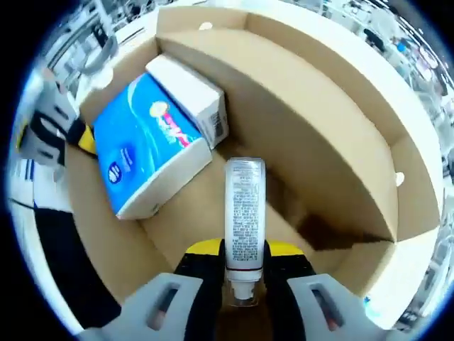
In a vertically flipped version of this photo, is the tissue pack on the left or right? Left
Looking at a transparency of this image from its reverse side, is the tissue pack to the left or right? Right
